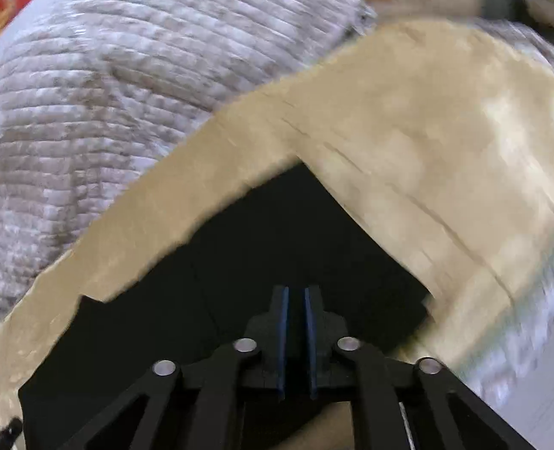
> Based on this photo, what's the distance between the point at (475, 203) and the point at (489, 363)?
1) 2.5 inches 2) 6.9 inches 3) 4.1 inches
3
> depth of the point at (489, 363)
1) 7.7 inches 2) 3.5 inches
2
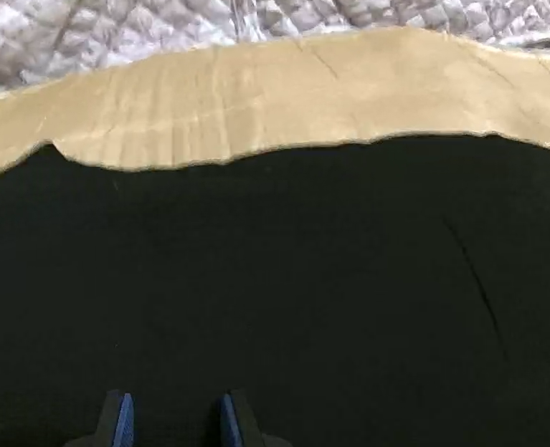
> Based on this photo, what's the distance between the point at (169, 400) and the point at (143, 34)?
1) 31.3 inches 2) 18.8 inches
2
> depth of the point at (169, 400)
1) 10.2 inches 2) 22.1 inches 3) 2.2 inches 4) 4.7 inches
4
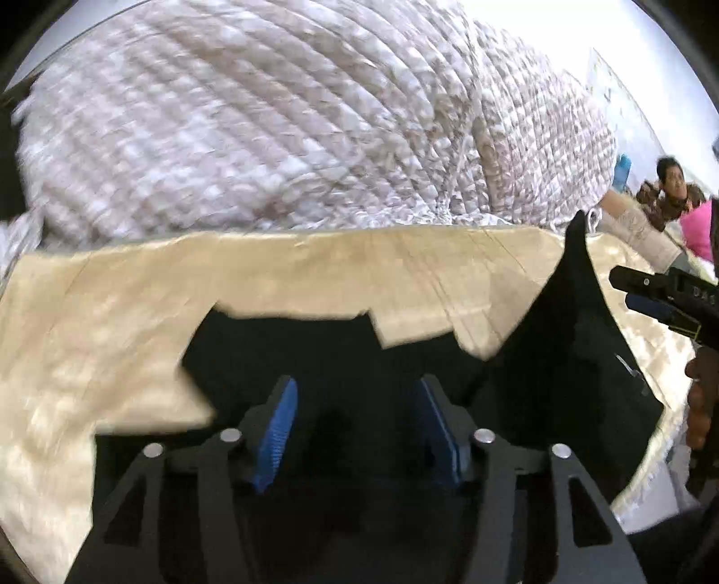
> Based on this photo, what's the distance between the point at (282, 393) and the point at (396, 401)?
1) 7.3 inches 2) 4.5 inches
2
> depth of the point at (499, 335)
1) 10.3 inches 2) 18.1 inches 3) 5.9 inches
1
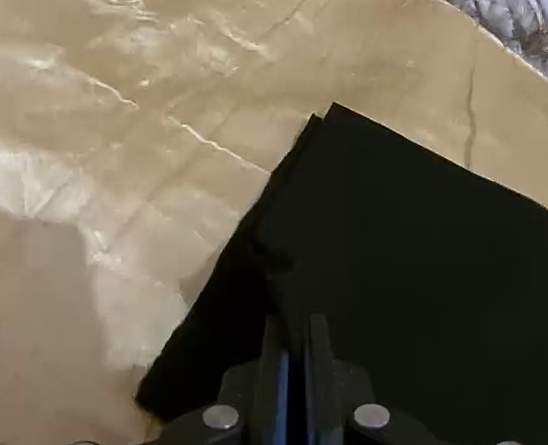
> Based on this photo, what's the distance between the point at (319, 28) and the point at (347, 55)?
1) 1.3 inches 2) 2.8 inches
1
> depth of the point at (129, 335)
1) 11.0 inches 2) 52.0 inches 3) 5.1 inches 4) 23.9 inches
3
